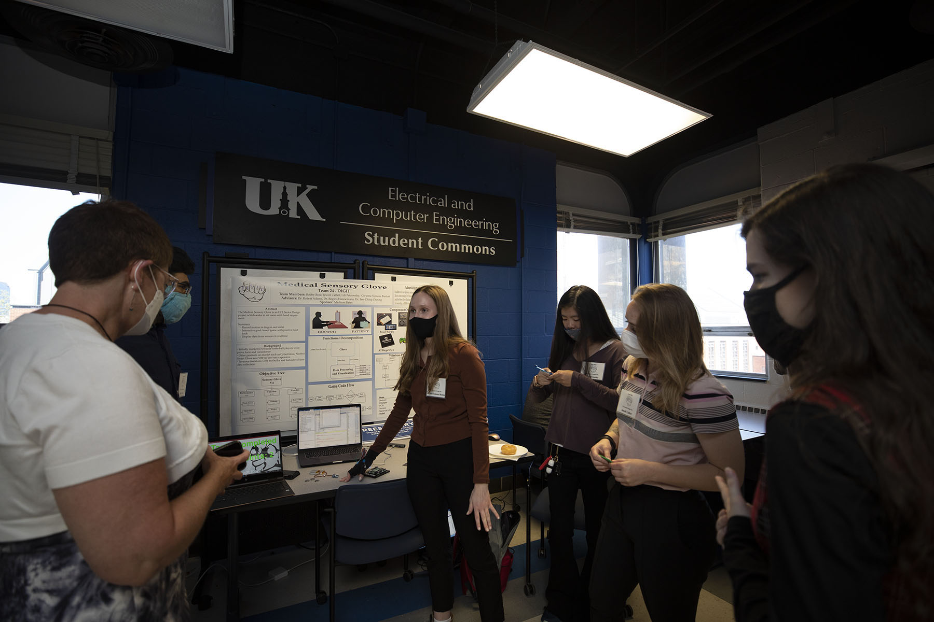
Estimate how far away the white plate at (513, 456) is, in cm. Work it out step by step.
Opposite edges: (488, 446), (529, 453)
Actual size ≈ 25.7 cm
Apparent size = √((529 - 488)² + (453 - 446)²) = 42 px
Focal length ≈ 410 px
Depth = focal length × actual size / apparent size = 410 × 25.7 / 42 = 250.9 cm
